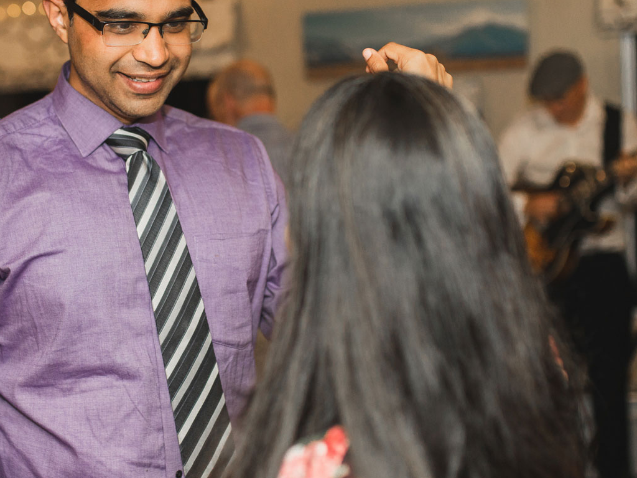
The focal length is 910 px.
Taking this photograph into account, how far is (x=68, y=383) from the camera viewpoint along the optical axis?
1.16 metres

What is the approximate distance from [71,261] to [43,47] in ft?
16.8

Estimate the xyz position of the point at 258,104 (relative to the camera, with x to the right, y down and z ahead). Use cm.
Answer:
(-21, -47, 317)

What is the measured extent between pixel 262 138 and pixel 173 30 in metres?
1.67

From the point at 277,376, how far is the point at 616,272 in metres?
3.64

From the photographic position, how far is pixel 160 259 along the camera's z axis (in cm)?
123

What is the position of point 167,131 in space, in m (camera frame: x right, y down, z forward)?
(-0.24, -0.17, 1.39)

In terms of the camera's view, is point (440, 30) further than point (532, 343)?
Yes

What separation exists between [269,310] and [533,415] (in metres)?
0.66

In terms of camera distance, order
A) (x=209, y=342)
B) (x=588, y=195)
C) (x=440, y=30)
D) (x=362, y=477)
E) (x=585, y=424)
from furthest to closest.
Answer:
(x=440, y=30), (x=588, y=195), (x=209, y=342), (x=585, y=424), (x=362, y=477)

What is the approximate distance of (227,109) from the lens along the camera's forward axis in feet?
10.6

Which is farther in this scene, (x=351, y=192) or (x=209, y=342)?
(x=209, y=342)

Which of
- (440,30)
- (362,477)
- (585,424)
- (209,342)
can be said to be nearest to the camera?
(362,477)

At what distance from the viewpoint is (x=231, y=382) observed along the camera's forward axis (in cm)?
131

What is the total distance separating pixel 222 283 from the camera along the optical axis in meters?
1.30

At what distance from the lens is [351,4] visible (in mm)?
5623

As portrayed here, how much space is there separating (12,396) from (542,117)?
11.8 feet

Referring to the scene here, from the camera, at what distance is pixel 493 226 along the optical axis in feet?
2.73

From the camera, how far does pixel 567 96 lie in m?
4.12

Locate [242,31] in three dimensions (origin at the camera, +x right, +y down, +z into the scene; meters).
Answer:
(-0.49, -1.34, 5.79)

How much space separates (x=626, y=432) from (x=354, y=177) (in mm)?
3777

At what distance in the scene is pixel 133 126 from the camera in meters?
1.30
